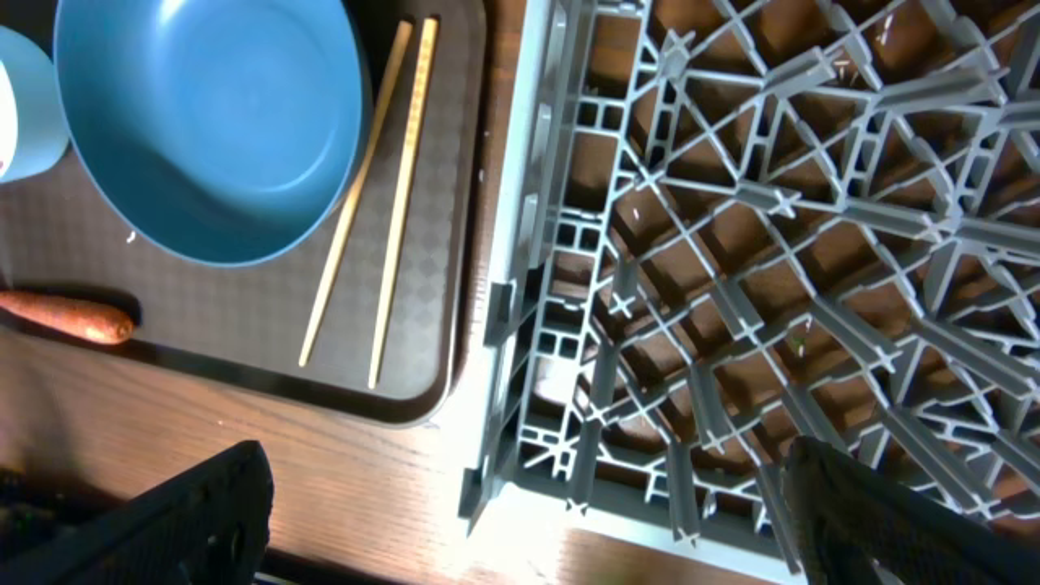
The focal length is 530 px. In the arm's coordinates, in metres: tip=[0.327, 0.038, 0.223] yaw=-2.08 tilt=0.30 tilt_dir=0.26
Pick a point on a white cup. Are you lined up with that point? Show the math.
White cup: at (34, 135)
Spot straight below the gripper: (596, 269)
Gap right in the picture ≈ -0.368 m
Gap up in the picture ≈ 0.076 m
Picture right, in the arm's axes = (cos(yaw), sin(yaw)) = (cos(-2.08), sin(-2.08)) = (-0.487, -0.873)
Picture up, in the arm's axes = (-sin(yaw), cos(yaw)) = (0.873, -0.487)
Move = gap right * picture right + gap up * picture up = -0.368 * (-0.487, -0.873) + 0.076 * (0.873, -0.487) = (0.246, 0.284) m
Target = tip + move = (0.327, 0.038) + (0.246, 0.284) = (0.573, 0.322) m
Length of the move = sqrt(0.246^2 + 0.284^2) = 0.376 m
Lined up (within 0.02 m)? 0.376 >= 0.02, so no
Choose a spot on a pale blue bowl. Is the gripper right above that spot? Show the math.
Pale blue bowl: at (215, 90)
Spot straight below the gripper: (596, 269)
Gap right in the picture ≈ -0.252 m
Gap up in the picture ≈ 0.107 m
Picture right, in the arm's axes = (cos(yaw), sin(yaw)) = (cos(-2.08), sin(-2.08)) = (-0.487, -0.873)
Picture up, in the arm's axes = (-sin(yaw), cos(yaw)) = (0.873, -0.487)
Move = gap right * picture right + gap up * picture up = -0.252 * (-0.487, -0.873) + 0.107 * (0.873, -0.487) = (0.216, 0.168) m
Target = tip + move = (0.327, 0.038) + (0.216, 0.168) = (0.543, 0.206) m
Length of the move = sqrt(0.216^2 + 0.168^2) = 0.274 m
Lined up (within 0.02 m)? 0.274 >= 0.02, so no
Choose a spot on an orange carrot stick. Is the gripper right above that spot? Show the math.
Orange carrot stick: at (95, 322)
Spot straight below the gripper: (596, 269)
Gap right in the picture ≈ -0.366 m
Gap up in the picture ≈ -0.056 m
Picture right, in the arm's axes = (cos(yaw), sin(yaw)) = (cos(-2.08), sin(-2.08)) = (-0.487, -0.873)
Picture up, in the arm's axes = (-sin(yaw), cos(yaw)) = (0.873, -0.487)
Move = gap right * picture right + gap up * picture up = -0.366 * (-0.487, -0.873) + (-0.056) * (0.873, -0.487) = (0.129, 0.347) m
Target = tip + move = (0.327, 0.038) + (0.129, 0.347) = (0.456, 0.385) m
Length of the move = sqrt(0.129^2 + 0.347^2) = 0.370 m
Lined up (within 0.02 m)? 0.370 >= 0.02, so no
